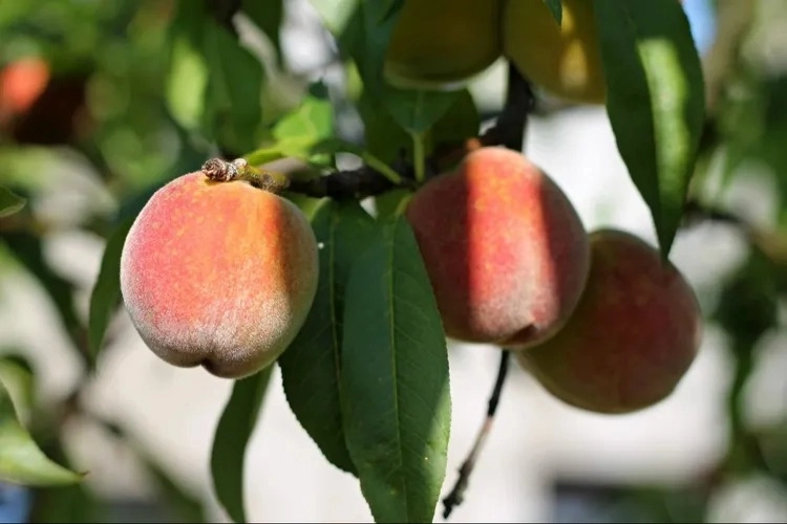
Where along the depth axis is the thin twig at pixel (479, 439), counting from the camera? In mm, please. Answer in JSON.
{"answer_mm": 623}
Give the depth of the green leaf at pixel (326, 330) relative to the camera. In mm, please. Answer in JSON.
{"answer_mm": 557}
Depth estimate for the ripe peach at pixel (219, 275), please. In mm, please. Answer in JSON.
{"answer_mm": 506}
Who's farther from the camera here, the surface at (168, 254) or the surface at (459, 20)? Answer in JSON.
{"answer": "surface at (459, 20)"}
